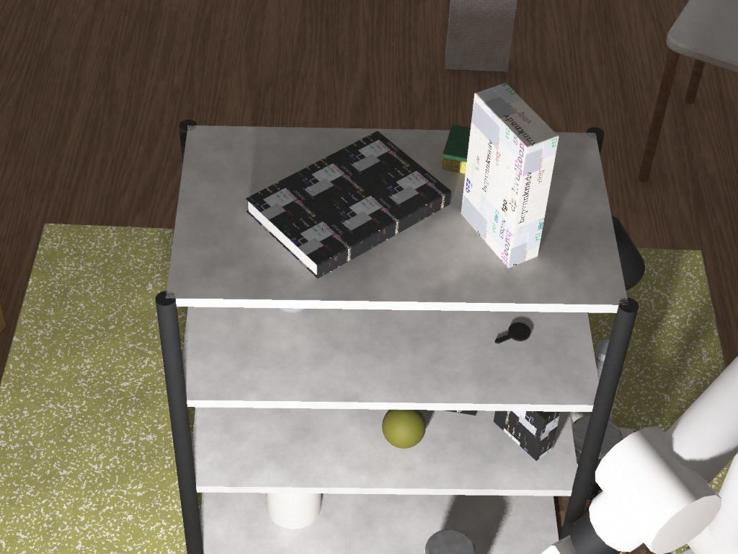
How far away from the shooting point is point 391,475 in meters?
1.70

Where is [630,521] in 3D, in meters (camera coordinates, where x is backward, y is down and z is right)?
(-1.310, 0.240, 0.257)

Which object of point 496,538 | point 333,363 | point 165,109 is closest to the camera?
point 333,363

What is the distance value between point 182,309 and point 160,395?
17.7 centimetres

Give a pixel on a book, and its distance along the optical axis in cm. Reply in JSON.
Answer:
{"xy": [347, 203], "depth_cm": 150.2}

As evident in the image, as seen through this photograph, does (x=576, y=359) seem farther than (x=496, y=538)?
No

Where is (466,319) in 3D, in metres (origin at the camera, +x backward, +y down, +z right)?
(-1.650, 0.053, 0.121)

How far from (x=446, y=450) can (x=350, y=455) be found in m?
0.12

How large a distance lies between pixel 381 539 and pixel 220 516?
22.6 centimetres

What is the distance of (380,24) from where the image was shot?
4.00 metres

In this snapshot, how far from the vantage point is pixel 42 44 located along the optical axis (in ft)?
12.74

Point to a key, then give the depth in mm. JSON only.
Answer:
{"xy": [516, 332], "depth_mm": 1633}

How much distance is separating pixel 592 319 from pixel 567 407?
600 millimetres

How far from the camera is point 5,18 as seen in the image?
156.10 inches

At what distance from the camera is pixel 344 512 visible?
1.86 meters

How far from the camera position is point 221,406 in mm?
1560

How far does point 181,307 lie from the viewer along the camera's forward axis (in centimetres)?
213.8

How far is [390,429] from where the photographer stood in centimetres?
169.5

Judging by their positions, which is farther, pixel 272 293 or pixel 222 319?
pixel 222 319
